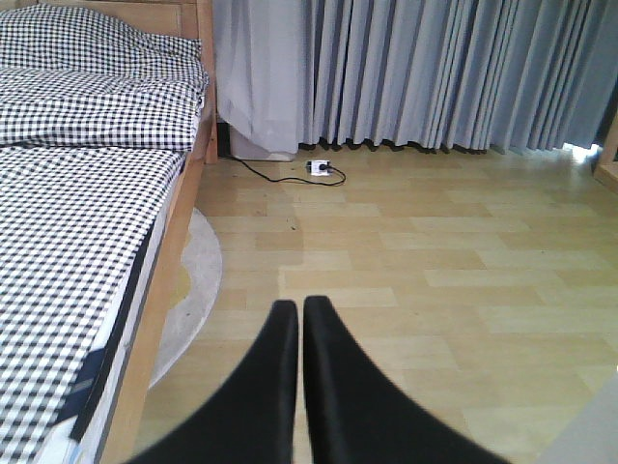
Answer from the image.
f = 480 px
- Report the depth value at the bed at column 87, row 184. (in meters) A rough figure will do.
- Approximately 1.12 m.
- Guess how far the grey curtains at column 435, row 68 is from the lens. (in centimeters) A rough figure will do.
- Looks like 250 cm.
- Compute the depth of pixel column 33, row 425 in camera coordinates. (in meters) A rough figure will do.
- Around 0.58 m.
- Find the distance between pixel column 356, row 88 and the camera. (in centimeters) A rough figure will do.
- Around 253 cm.
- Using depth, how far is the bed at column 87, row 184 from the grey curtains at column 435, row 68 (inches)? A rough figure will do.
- 77 in or so.
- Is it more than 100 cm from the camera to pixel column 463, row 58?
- Yep.
